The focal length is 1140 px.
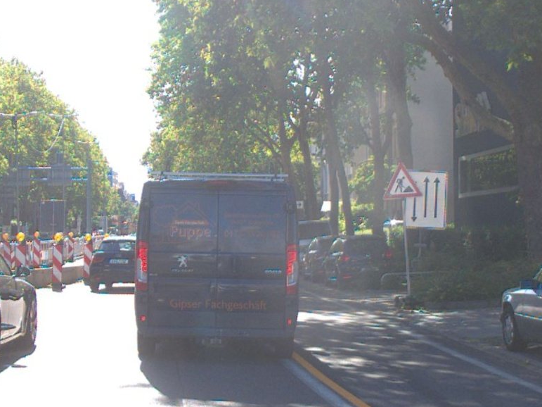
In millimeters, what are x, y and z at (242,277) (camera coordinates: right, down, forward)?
(-343, 837, 13484)

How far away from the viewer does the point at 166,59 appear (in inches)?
2593

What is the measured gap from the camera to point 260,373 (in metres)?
12.9

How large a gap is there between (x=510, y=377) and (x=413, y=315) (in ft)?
29.6

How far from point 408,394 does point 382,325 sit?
8.62 metres

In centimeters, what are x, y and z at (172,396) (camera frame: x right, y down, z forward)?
(-96, 178, 1095)

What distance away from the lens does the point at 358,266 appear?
1256 inches

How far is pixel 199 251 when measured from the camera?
13401 millimetres

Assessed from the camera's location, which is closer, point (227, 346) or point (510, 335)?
point (227, 346)

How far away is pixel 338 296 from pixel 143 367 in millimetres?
16156

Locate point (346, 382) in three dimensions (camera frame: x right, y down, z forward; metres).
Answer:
(0.83, 1.87, 12.50)

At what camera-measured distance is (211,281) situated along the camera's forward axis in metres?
13.4

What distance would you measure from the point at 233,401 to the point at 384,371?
323 cm

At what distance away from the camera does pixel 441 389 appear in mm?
12039

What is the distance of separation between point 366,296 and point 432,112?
50369 mm

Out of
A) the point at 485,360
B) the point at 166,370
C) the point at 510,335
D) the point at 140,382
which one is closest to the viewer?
the point at 140,382

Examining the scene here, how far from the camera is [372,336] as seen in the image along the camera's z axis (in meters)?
17.9

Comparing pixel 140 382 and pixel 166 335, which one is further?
pixel 166 335

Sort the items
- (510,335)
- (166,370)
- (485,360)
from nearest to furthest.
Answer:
(166,370) < (485,360) < (510,335)

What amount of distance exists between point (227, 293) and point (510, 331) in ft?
16.2

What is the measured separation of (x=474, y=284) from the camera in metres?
23.5

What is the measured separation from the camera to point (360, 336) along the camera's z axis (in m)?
17.9

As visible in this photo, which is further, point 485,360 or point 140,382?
point 485,360
